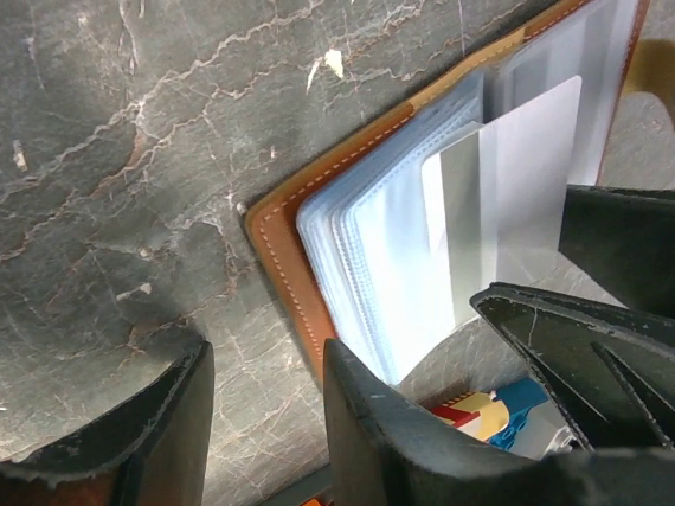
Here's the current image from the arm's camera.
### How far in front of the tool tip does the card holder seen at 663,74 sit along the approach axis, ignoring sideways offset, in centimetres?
approx. 11.5 cm

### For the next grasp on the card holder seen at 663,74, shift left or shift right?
right

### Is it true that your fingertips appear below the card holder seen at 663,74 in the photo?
yes

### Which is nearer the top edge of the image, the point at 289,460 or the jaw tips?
the jaw tips

